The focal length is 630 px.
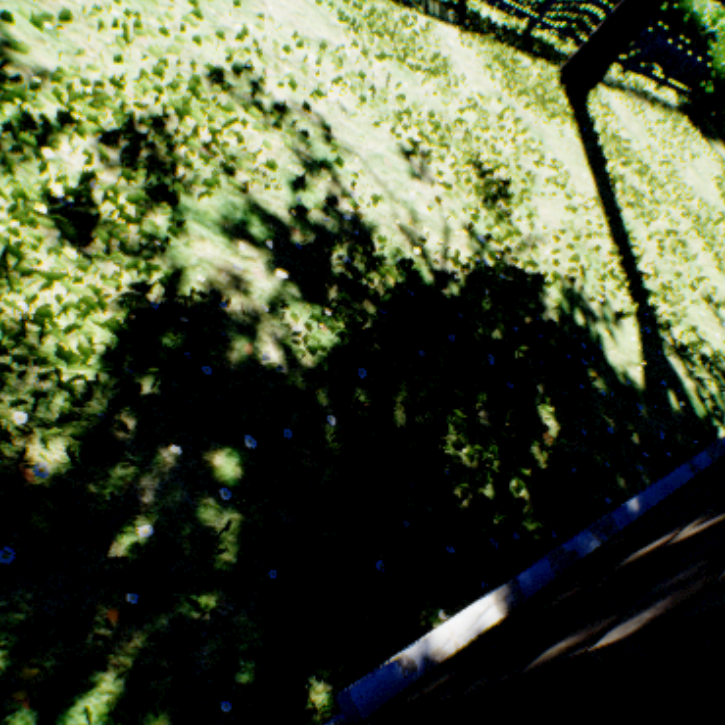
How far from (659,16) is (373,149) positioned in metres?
22.2

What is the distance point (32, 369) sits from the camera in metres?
3.44

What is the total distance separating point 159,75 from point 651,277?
7776mm

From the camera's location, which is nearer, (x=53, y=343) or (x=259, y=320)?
(x=53, y=343)

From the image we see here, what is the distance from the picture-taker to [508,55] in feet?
42.3

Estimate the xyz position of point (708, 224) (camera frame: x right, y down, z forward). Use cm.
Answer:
(752, -291, 1435)

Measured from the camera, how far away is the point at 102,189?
457cm

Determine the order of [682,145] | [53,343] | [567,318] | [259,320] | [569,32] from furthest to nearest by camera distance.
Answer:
[682,145], [569,32], [567,318], [259,320], [53,343]

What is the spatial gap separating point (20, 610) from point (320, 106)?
20.1ft

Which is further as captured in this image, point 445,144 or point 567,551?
point 445,144

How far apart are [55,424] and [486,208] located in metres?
6.24

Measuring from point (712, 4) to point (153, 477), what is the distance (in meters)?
27.6

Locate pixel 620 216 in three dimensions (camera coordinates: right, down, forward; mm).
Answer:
(4344, -2394, 11104)

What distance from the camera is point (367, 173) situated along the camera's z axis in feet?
22.9

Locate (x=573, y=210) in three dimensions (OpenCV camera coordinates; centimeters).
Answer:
(315, -222, 986)

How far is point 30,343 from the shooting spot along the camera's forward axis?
347 cm

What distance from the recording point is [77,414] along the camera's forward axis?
3.35 m

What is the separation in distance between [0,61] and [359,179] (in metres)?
3.30

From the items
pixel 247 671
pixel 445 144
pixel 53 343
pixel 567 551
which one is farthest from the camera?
pixel 445 144

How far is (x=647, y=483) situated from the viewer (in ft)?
21.0

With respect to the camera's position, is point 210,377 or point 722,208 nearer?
point 210,377

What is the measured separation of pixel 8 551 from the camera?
9.06 feet

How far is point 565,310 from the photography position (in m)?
7.72
